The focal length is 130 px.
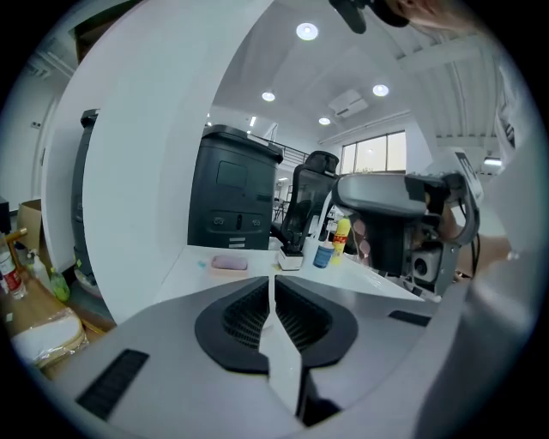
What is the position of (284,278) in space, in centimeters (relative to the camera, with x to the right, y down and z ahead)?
(0.9, 4.9, 9.7)

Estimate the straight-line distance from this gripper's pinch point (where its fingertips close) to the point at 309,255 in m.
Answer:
0.377

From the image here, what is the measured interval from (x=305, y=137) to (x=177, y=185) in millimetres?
6518

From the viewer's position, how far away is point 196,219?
1.882 ft

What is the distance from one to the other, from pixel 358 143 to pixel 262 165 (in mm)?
6362

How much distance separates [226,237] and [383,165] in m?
5.855

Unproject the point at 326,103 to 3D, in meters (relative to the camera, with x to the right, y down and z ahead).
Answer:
(1.955, -4.175, 3.620)

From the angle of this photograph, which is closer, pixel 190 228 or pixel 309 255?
pixel 309 255

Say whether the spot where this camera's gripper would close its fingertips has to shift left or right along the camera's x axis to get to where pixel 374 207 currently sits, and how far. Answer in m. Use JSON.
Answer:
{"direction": "right", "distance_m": 0.070}

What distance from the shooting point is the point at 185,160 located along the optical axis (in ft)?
0.954

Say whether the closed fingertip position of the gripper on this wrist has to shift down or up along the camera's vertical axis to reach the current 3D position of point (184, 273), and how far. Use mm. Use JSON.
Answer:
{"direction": "down", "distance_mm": 90}

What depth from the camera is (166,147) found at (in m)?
0.180

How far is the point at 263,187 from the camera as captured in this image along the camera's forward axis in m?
0.750

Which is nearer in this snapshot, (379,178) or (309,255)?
(379,178)

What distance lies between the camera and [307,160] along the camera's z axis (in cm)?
91.0

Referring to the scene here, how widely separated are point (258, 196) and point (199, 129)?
0.465 meters

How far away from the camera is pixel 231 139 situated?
0.564m

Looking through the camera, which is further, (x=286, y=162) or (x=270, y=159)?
(x=286, y=162)

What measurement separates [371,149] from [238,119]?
5.747 m

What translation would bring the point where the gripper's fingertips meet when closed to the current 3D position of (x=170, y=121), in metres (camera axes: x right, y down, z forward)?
(-0.193, -0.226, 0.053)

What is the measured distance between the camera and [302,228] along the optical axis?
1040 mm

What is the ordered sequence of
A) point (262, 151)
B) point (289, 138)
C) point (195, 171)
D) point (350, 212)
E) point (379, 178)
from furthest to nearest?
1. point (289, 138)
2. point (262, 151)
3. point (195, 171)
4. point (350, 212)
5. point (379, 178)

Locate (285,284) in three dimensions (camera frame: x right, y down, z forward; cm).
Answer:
(0.9, 5.0, 9.0)

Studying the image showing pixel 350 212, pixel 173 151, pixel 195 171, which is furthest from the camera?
pixel 195 171

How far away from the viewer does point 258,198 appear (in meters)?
0.743

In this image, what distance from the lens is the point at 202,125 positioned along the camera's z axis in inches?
13.70

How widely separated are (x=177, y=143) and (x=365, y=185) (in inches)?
13.18
